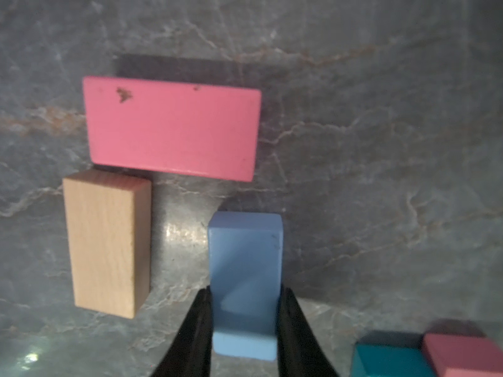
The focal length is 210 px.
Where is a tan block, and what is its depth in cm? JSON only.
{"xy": [107, 199], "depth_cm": 8.3}
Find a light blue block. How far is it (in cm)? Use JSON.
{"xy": [245, 234], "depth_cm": 8.2}
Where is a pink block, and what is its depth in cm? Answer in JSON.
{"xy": [172, 127], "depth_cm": 7.2}
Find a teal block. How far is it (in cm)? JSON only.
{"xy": [377, 360], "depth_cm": 9.8}
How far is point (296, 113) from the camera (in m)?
0.080
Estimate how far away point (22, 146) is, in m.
0.096
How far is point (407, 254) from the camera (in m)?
0.090
